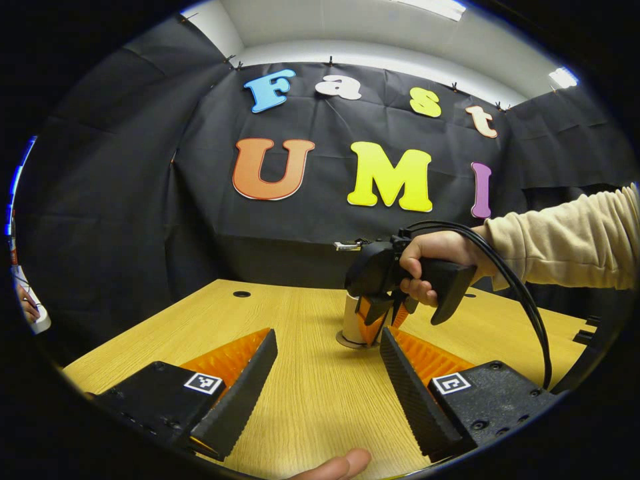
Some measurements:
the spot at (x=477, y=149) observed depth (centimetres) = 76.1
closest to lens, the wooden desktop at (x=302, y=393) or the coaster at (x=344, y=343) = wooden desktop
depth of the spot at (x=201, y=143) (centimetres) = 65.8
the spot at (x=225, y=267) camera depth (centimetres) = 70.4
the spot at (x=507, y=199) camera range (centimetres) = 73.4
